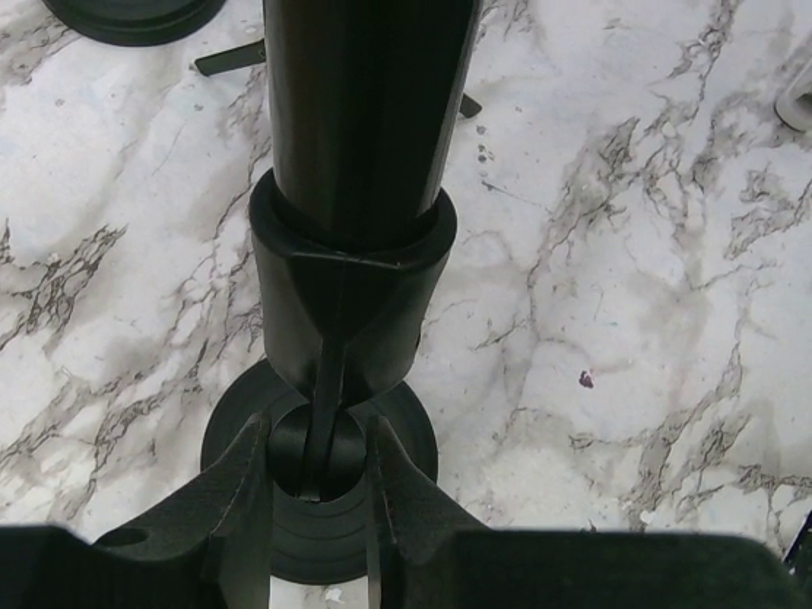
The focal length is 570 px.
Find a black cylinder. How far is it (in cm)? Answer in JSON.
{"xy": [365, 72], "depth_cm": 8.8}
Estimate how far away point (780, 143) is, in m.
0.36
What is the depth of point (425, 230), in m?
0.12
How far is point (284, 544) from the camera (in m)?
0.26
